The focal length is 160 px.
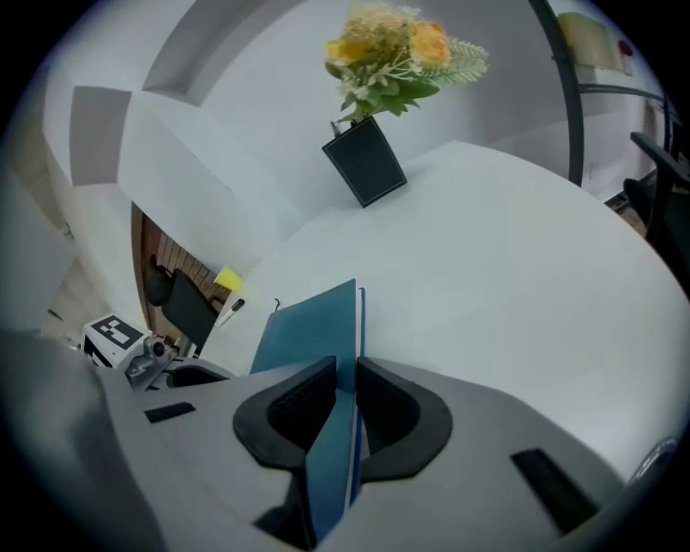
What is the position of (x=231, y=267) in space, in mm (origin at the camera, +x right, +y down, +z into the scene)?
(-461, -39, 565)

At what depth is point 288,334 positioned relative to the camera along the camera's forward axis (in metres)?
0.15

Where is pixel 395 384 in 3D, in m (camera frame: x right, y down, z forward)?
(0.023, 0.051, 0.068)

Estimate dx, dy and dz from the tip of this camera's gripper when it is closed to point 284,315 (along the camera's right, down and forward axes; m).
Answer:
(-0.064, -0.010, 0.068)

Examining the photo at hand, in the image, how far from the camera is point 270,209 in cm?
45.0

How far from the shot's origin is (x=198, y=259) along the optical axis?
1.769 feet

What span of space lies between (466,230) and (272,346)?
22.0 centimetres

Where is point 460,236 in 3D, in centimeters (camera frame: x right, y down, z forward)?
(9.8, -3.5, 12.1)

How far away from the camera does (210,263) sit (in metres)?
0.56

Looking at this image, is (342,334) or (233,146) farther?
(233,146)

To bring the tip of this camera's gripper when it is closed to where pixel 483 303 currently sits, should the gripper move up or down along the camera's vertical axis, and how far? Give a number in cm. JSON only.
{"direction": "up", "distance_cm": 3.7}

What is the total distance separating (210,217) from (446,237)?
60.4 cm

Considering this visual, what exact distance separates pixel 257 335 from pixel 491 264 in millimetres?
285

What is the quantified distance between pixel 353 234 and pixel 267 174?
1.256ft

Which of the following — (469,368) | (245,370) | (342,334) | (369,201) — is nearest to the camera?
(469,368)

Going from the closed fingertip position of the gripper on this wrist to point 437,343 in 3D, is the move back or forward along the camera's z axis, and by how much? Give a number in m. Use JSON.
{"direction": "back", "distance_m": 0.020}

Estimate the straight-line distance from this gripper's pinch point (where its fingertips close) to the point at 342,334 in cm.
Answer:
2.3

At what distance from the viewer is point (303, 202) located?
0.47 m

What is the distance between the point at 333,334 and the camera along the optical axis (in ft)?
0.43

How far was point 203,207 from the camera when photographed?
376 mm

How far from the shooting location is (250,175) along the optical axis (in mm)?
397

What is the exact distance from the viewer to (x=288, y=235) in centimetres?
48.6

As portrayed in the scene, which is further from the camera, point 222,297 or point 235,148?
point 222,297

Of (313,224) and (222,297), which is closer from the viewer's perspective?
(313,224)

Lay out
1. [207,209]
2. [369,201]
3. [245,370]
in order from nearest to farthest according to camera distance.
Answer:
[245,370] < [369,201] < [207,209]

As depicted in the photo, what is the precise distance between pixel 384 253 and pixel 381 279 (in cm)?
3.4

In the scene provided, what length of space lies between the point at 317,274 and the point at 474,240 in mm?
183
